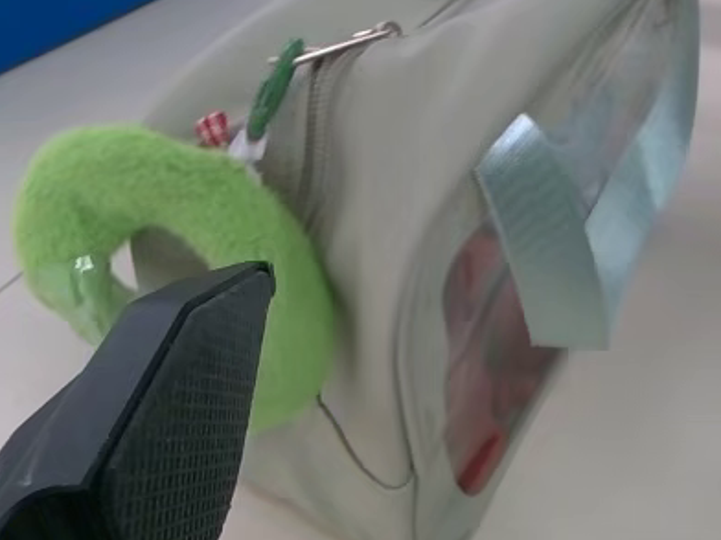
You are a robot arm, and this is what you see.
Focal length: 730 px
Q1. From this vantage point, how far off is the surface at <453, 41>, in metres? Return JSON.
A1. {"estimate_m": 0.164}

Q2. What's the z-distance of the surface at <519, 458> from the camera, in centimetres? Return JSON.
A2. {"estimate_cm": 25.3}

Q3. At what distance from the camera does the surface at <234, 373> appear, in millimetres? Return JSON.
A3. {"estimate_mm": 89}

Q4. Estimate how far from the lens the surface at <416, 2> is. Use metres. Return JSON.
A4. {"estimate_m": 0.204}

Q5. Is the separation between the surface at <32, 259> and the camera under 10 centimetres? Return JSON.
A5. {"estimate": false}

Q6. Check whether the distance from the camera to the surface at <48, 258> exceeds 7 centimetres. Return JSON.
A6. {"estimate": true}

